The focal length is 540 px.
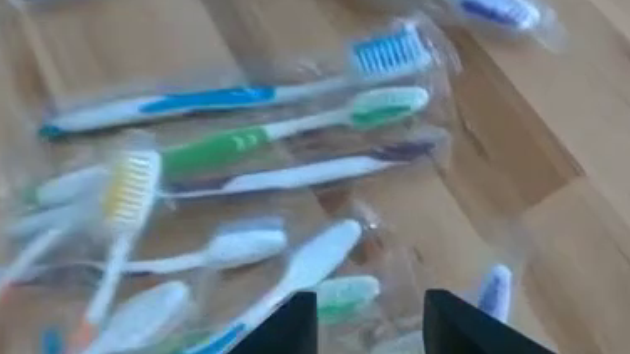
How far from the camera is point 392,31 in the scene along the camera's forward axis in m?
0.22

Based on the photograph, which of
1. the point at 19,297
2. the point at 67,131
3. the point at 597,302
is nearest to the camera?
the point at 597,302

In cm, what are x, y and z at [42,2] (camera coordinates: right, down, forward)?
(-14.1, -9.0, 29.1)

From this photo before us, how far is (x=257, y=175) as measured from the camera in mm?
213

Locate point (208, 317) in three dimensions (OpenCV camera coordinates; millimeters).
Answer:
(-39, 52, 198)

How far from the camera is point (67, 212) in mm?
223

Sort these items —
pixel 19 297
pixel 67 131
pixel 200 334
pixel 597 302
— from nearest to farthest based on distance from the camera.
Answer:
pixel 597 302, pixel 200 334, pixel 19 297, pixel 67 131

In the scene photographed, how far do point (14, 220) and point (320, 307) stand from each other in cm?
14.9

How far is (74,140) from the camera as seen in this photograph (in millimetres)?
252

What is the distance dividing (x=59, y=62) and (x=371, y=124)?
164 mm

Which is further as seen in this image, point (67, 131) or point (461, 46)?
point (67, 131)

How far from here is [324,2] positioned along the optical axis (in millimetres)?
242

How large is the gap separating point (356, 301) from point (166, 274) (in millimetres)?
73

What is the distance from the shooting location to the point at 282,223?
207mm

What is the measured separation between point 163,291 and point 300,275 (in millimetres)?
48

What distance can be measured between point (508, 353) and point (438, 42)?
0.17 meters

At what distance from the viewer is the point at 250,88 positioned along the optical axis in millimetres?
236

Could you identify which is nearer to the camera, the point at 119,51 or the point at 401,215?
the point at 401,215

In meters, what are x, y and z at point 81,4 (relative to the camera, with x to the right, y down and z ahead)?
(-0.118, -0.087, 0.283)

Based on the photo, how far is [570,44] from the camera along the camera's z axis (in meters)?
0.21

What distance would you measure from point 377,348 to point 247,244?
61 millimetres

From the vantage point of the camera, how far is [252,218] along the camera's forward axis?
211 mm
